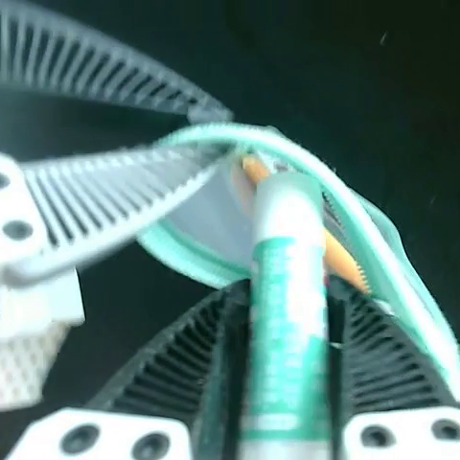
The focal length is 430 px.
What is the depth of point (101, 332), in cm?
30.0
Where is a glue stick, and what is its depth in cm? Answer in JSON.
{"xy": [286, 416], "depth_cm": 10.1}
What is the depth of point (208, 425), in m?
0.085
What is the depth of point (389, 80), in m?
0.357
